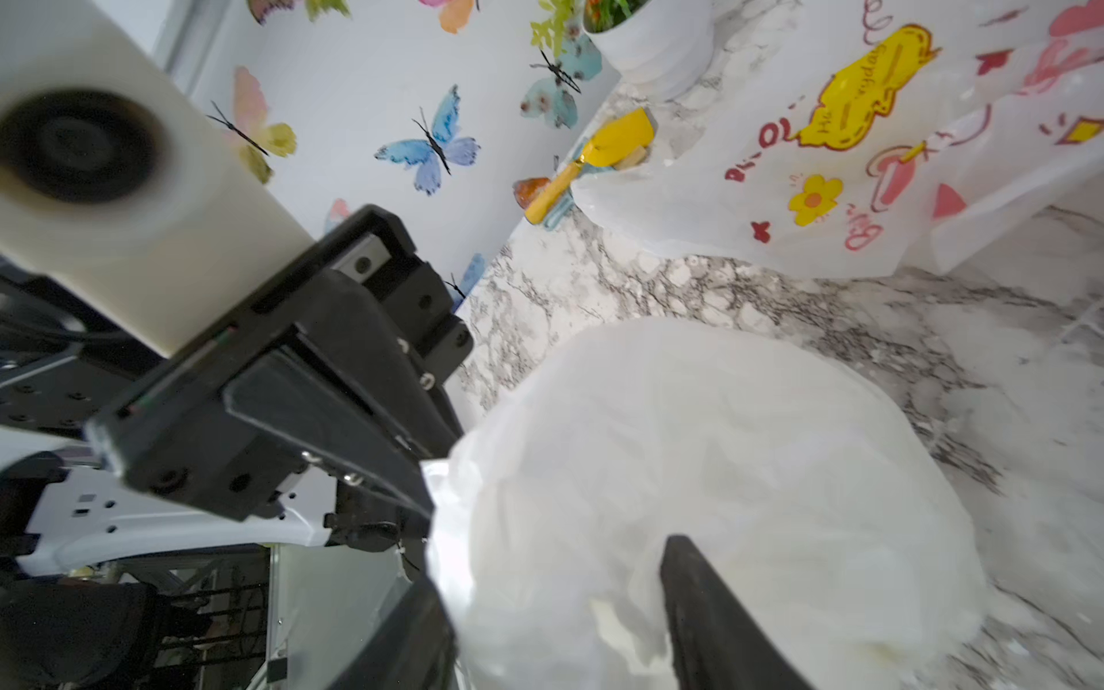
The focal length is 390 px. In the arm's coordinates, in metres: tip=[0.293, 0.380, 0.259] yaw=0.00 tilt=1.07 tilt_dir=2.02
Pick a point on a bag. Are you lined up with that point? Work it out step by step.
Bag: at (917, 123)
Where the gripper would land if lowered straight down: (557, 563)
Error right in the image ~ 0.138 m
Error up in the image ~ 0.216 m
Image right, in the arm's axes = (cos(yaw), sin(yaw)) = (cos(0.00), sin(0.00)) = (1.000, 0.000)
Image up, in the arm's axes = (-sin(yaw), cos(yaw)) = (0.000, 1.000)
Move = error right * image right + error up * image up = 0.138 * (1.000, 0.000) + 0.216 * (0.000, 1.000) = (0.138, 0.216) m
New position = tip + move = (0.293, 0.380) + (0.138, 0.216) = (0.431, 0.596) m
Length of the move = sqrt(0.138**2 + 0.216**2) = 0.256 m
Lined up (within 0.02 m)? 0.256 >= 0.02, so no
